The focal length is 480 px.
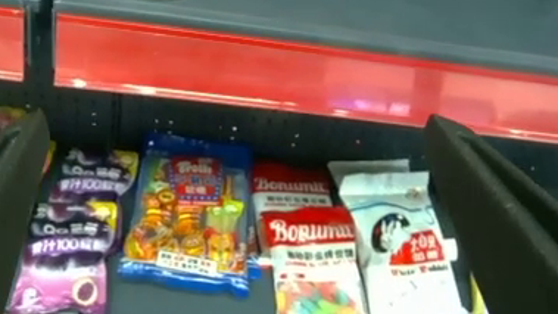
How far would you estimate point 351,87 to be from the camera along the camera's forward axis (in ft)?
0.95

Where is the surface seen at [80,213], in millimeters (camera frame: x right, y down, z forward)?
(-267, 76, 616)

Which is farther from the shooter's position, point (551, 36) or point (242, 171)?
point (242, 171)

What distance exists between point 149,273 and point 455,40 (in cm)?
43.0

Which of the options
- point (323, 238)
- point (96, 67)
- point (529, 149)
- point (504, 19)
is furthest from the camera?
point (529, 149)

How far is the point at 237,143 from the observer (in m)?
0.75

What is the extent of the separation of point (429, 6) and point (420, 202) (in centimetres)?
44.3

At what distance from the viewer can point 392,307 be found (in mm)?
649

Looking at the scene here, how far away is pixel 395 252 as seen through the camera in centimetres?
66.9

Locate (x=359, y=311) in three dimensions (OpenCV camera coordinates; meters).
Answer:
(0.099, 0.196, 0.635)

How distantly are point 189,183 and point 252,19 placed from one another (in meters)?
0.42

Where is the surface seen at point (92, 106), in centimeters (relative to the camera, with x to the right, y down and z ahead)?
(-27.4, -7.3, 67.4)

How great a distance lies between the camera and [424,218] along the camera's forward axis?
0.72 m

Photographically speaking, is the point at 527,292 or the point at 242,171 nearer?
the point at 527,292

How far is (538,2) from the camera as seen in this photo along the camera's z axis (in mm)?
394

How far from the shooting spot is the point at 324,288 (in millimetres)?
629

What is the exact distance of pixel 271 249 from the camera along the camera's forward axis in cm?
63.7

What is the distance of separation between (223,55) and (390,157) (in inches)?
23.38

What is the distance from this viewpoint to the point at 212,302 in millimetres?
590

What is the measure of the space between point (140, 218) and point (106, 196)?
6.6cm

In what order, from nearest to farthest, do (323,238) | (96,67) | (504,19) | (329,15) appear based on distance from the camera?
(96,67) < (329,15) < (504,19) < (323,238)

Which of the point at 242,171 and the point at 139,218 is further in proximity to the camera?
the point at 242,171

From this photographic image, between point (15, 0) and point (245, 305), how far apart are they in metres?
0.46
